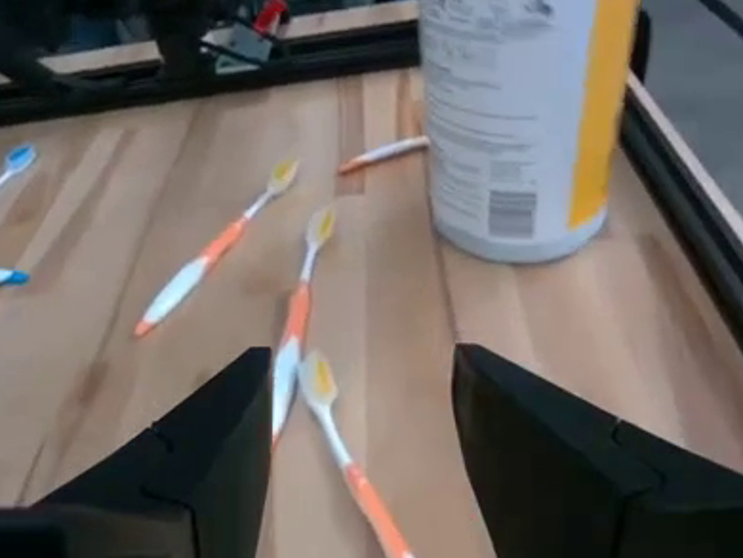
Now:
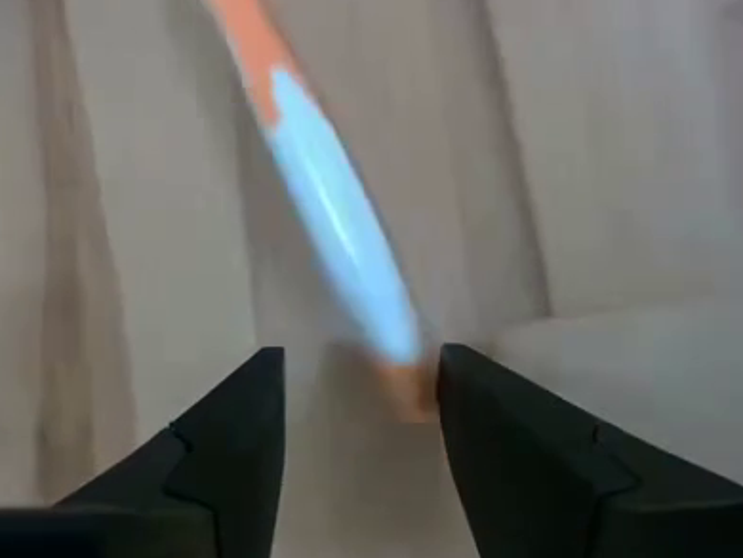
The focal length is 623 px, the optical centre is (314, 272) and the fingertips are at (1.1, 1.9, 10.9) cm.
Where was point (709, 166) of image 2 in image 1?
out of view
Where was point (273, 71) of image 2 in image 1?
[404, 555]
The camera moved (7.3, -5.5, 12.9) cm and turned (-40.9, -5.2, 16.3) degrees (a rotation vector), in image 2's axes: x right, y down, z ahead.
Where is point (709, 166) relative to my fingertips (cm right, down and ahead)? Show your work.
Match in image 1: out of view, so can't triangulate
Depth ≈ 10.5 cm
Right of the camera = (x - centre x) * depth / focal length = (709 - 314) * 10.5 / 623 = 6.7 cm
Down from the camera = (y - centre y) * depth / focal length = (166 - 272) * 10.5 / 623 = -1.8 cm
Offset = (right, down, depth) - fingertips = (6.7, -1.8, 10.5) - (1.1, 1.9, 10.9) = (5.6, -3.7, -0.4) cm
Is that point where the fingertips would close? no
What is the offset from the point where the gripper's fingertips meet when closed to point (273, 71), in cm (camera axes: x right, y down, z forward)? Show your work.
Match in image 1: (404, 555)
Lens distortion: small
Corrected for the turn = (404, 555) rotated by (40.9, 5.2, -16.3) degrees = (470, 49)
Disparity in x = 470 - 273 = 197 px
Pixels from centre = 470 - 314 = 156 px
Depth = (focal length * move right - pixels from centre * move ahead) / disparity = (623 * 7.3 - 156 * 12.9) / 197 = (4547.9 - 2012.4) / 197 = 2535.5 / 197 = 12.9 cm
Right of the camera = (x - centre x) * depth / focal length = (273 - 314) * 12.9 / 623 = -0.8 cm
Down from the camera = (y - centre y) * depth / focal length = (71 - 272) * 12.9 / 623 = -4.2 cm
Offset = (right, down, depth) - fingertips = (-0.8, -4.2, 12.9) - (1.1, 1.9, 10.9) = (-1.9, -6.1, 2.0) cm
Is that point where the fingertips would close? no
